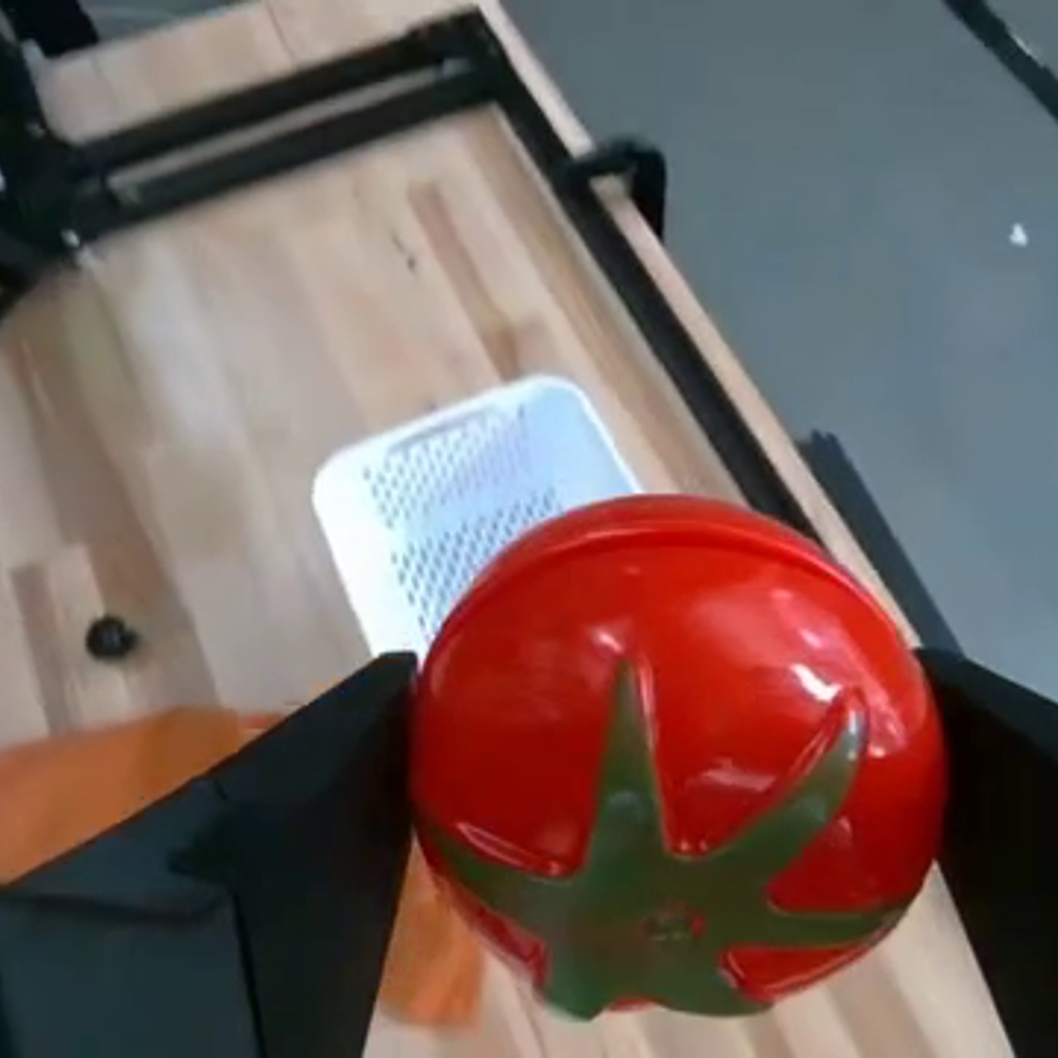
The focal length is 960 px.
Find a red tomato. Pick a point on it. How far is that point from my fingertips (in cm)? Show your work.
Where the fingertips would meet: at (680, 691), depth ≈ 10.9 cm
Red tomato: at (674, 747), depth ≈ 8.2 cm
Forward = object depth − fingertip depth = 8.2 − 10.9 = -2.7 cm
Right of the fingertips ≈ -0.3 cm
Down from the fingertips ≈ 0.0 cm
Distance = √(forward² + right² + down²) = √((-2.7)² + (-0.3)² + 0.0²) = 2.7 cm
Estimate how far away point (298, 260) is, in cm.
64.0
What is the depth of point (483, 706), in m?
0.087
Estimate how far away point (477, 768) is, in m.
0.087
